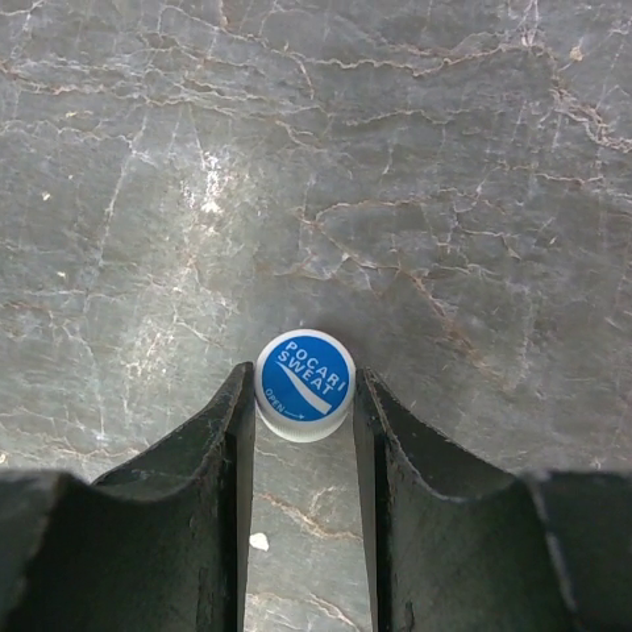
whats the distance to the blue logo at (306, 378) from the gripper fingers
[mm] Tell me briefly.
The separation between the fingertips and the blue logo at (306, 378) measures 6 millimetres.

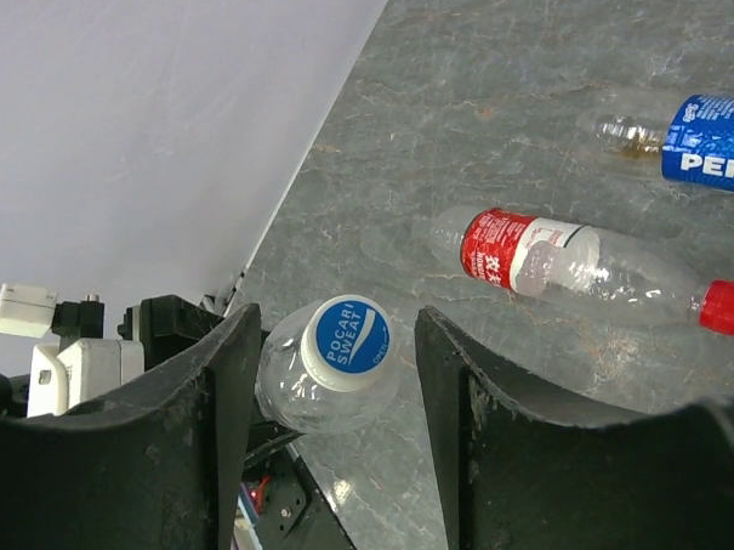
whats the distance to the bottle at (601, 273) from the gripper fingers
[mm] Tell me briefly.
The separation between the fingertips and the bottle at (601, 273) measures 249 millimetres.

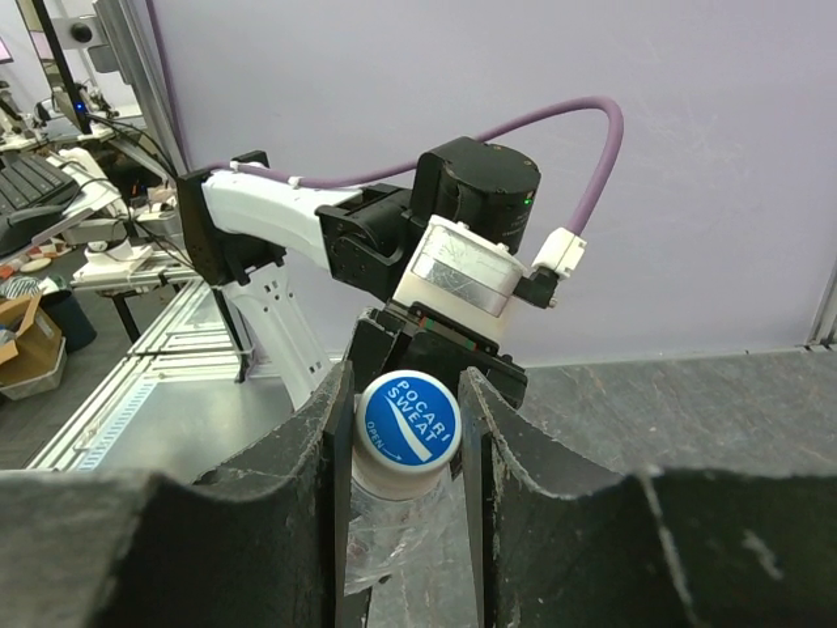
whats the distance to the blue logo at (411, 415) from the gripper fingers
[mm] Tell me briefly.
The separation between the fingertips and the blue logo at (411, 415) measures 28 millimetres.

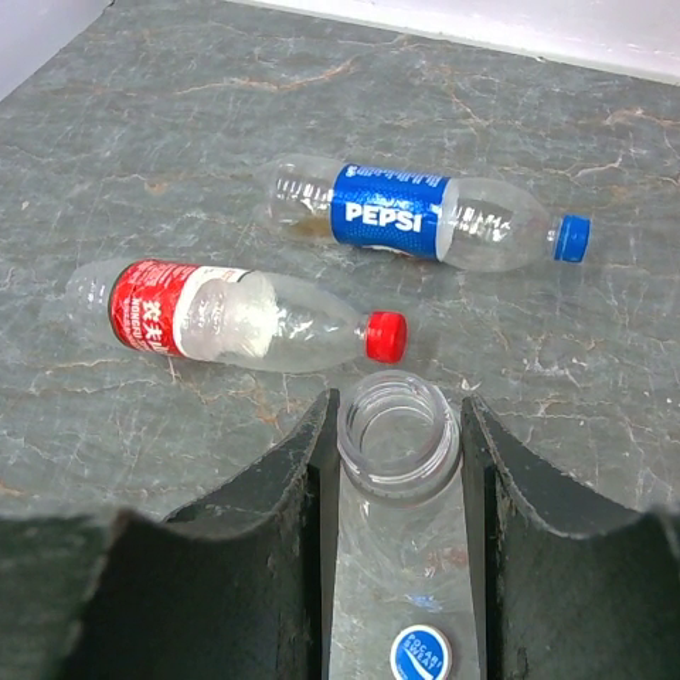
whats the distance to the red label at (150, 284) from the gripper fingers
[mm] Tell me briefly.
The separation between the fingertips and the red label at (150, 284) measures 264 millimetres.

